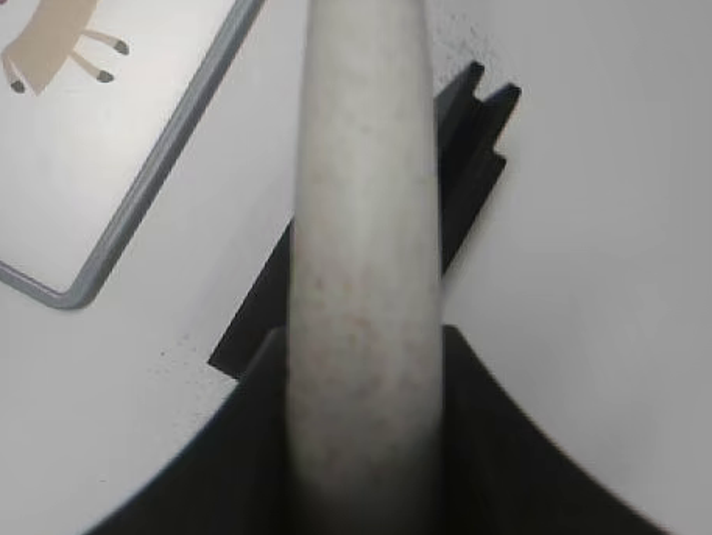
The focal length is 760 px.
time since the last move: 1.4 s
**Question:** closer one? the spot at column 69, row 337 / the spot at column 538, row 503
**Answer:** the spot at column 538, row 503

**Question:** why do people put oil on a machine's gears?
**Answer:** oil cuts down friction so the gears run smoothly and wear out more slowly.

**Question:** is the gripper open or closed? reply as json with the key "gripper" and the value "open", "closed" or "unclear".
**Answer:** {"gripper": "unclear"}

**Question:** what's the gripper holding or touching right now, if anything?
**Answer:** it's hard to tell, because a blurry pale bar in the middle of the view hides any point of contact.

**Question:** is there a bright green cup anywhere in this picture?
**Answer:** no, there isn't one

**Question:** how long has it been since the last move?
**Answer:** it's been 1.4 s since the last move.

